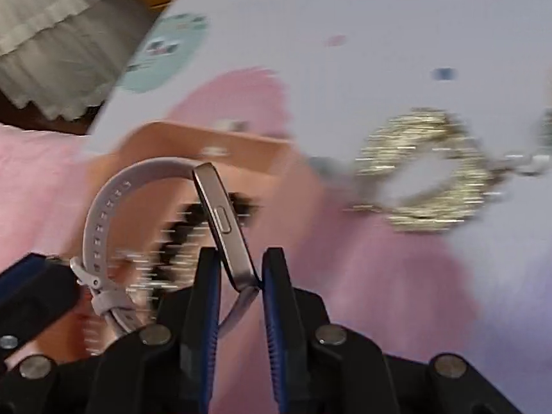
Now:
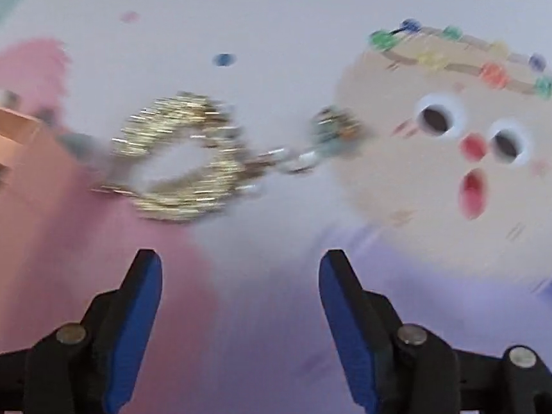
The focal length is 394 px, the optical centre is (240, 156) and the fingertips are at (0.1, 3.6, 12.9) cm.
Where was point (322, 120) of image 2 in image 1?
[547, 122]
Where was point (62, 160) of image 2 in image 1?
[311, 182]
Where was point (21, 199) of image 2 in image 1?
[277, 222]
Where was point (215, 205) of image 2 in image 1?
[469, 212]
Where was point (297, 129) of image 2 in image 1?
[525, 134]
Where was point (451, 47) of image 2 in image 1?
out of view
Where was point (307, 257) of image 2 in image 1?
[551, 255]
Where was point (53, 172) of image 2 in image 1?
[303, 194]
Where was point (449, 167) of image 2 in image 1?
out of view
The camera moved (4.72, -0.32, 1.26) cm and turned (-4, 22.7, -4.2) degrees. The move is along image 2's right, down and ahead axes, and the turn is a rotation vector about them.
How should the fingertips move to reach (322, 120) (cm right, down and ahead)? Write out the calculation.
In image 1: (547, 122)
Lens distortion: too large to triangulate
Depth ≈ 19.0 cm
Right of the camera = (x - centre x) · depth / focal length = (322 - 240) · 19.0 / 394 = 4.0 cm
Down from the camera = (y - centre y) · depth / focal length = (120 - 156) · 19.0 / 394 = -1.7 cm
Offset = (right, down, depth) - fingertips = (4.0, -1.7, 19.0) - (0.1, 3.6, 12.9) = (3.9, -5.3, 6.1) cm
Between the fingers? no
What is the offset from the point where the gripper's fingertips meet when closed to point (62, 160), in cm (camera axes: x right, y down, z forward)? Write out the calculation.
In image 1: (311, 182)
Lens distortion: too large to triangulate
Depth ≈ 19.1 cm
Right of the camera ≈ -9.3 cm
Down from the camera ≈ 0.2 cm
Offset = (right, down, depth) - fingertips = (-9.3, 0.2, 19.1) - (0.1, 3.6, 12.9) = (-9.4, -3.4, 6.2) cm
Between the fingers? no
